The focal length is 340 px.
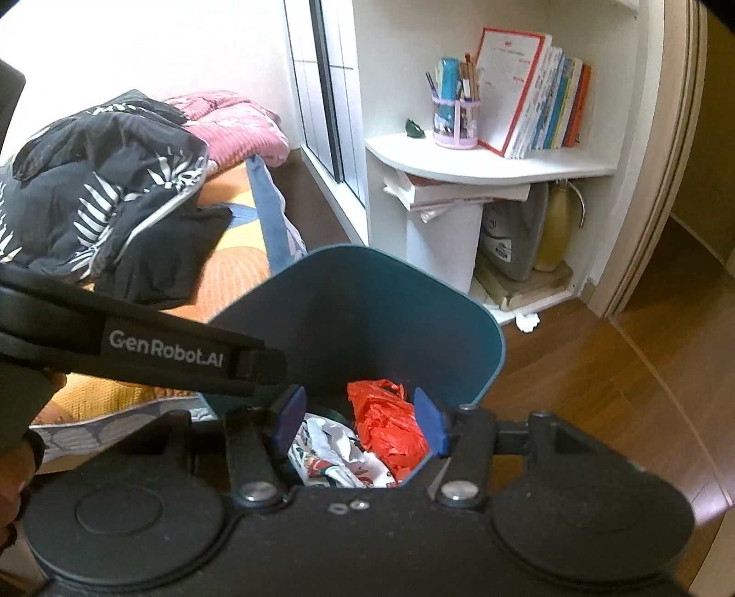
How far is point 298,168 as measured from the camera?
158.5cm

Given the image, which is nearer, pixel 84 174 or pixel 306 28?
pixel 84 174

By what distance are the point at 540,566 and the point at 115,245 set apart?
607mm

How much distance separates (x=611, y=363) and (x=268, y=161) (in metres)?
1.036

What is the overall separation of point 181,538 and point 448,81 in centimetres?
68.2

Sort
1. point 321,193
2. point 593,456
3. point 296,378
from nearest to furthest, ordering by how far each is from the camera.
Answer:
point 593,456 → point 296,378 → point 321,193

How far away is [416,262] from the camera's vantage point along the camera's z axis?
2.724 ft

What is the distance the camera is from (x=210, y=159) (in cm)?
63.5

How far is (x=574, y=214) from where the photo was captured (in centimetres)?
73.1

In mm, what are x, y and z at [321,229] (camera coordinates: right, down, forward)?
(-145, -301, 1199)

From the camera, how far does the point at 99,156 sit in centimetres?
44.3

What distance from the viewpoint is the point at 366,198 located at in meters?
0.802

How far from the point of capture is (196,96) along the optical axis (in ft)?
3.551

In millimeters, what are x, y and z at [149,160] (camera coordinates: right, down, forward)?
(-379, -272, 481)

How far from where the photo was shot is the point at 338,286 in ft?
1.259

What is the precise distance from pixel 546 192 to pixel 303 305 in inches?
24.07

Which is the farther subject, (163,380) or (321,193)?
(321,193)

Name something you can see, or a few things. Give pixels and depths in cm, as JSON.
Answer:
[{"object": "crumpled paper", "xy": [527, 322], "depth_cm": 82.8}]
